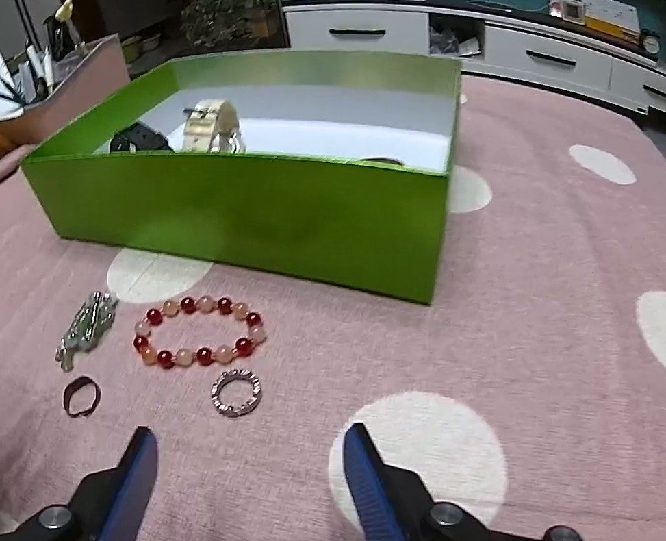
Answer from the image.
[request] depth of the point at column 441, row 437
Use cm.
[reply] 15.9 cm
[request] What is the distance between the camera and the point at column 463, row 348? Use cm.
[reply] 19.1 cm
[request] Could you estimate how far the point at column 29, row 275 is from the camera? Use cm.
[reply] 24.8 cm
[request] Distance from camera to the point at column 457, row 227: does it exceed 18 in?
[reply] no
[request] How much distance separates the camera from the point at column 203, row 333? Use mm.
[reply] 203 mm
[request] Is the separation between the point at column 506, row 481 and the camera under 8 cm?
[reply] no
